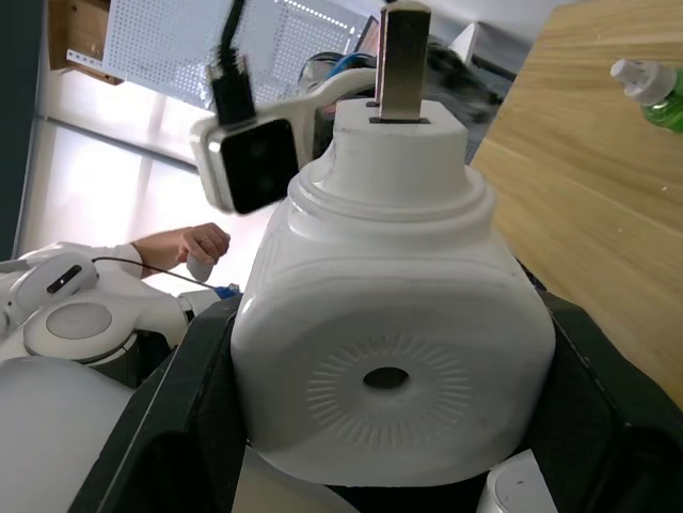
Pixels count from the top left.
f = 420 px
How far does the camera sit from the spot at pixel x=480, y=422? 78 millimetres.
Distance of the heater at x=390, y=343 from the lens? 69 millimetres.
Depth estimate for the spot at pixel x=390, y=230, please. 67 millimetres.
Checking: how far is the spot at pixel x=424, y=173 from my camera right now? 67 millimetres.
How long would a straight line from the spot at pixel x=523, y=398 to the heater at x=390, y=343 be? 28 millimetres.
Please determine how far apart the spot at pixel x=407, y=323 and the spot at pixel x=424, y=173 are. 24 millimetres.
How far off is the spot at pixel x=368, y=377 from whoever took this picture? 77 millimetres.
